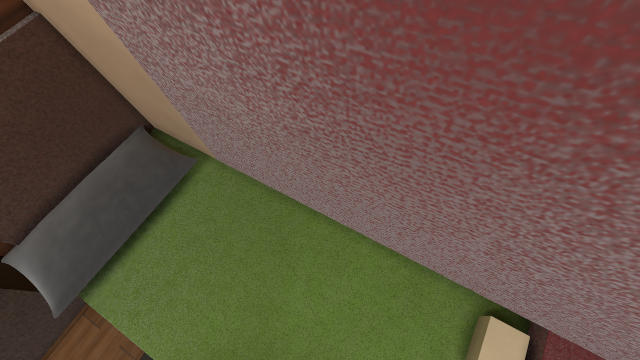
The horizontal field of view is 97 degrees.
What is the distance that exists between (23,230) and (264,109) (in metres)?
1.104

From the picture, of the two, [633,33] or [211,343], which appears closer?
[633,33]

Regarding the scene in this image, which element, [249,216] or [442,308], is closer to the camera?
[442,308]

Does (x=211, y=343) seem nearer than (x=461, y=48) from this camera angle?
No

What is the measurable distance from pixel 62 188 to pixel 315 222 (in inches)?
36.70

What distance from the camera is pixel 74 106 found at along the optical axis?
0.966 meters

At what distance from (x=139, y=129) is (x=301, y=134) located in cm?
101.7

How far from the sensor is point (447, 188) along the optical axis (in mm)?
392

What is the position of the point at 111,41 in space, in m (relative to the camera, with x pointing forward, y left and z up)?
(0.706, 0.516, 0.343)

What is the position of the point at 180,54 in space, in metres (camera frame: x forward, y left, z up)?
(0.467, 0.228, 0.206)

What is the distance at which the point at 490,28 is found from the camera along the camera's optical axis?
0.200m

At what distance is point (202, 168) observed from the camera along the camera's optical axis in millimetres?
1157

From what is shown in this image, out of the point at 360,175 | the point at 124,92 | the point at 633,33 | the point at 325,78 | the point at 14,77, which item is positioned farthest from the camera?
the point at 124,92

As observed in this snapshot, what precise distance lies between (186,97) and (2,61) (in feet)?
2.002

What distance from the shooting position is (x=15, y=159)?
886 millimetres

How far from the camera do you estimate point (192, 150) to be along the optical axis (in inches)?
47.26

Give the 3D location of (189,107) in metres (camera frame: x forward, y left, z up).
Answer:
(0.660, 0.302, 0.168)

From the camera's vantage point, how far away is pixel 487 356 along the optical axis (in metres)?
0.735

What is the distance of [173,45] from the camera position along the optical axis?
1.490ft

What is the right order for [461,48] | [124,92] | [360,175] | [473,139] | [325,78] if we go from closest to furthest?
[461,48]
[473,139]
[325,78]
[360,175]
[124,92]

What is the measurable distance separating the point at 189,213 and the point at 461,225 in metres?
0.947

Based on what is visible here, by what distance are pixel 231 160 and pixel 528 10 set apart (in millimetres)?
792

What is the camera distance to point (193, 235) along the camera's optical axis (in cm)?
103.3
